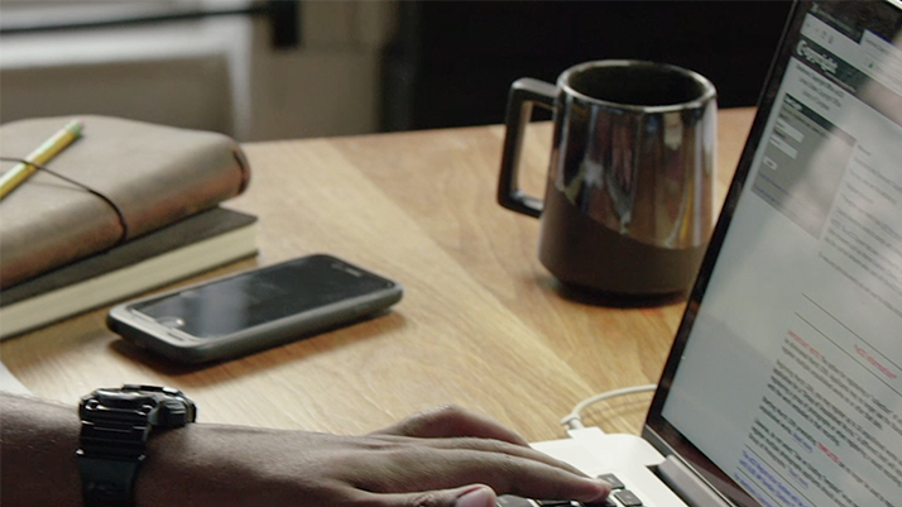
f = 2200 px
1. Estimate the true distance between the dark glazed mug at (x=619, y=173) and the white charging cable at (x=586, y=402). Answer in millimeters.
124 millimetres
2. What's the camera depth reading for the dark glazed mug at (x=619, y=173) in millimeters?
1028 millimetres
3. Which is closest to the camera between the white charging cable and the black wristwatch?
The black wristwatch
4. Which has the larger distance to the camera, the spot at (x=171, y=487) or the black smartphone?
The black smartphone
5. Find which of the spot at (x=757, y=449) and the spot at (x=528, y=325) lies farther from the camera.
The spot at (x=528, y=325)
6. Estimate the camera's range to the spot at (x=158, y=182). Answer in millimeters.
1033 millimetres
7. I'm wondering how far the black smartphone at (x=253, y=309) is from the black wristwatch at (x=123, y=454). Answer in millimeters.
187 millimetres
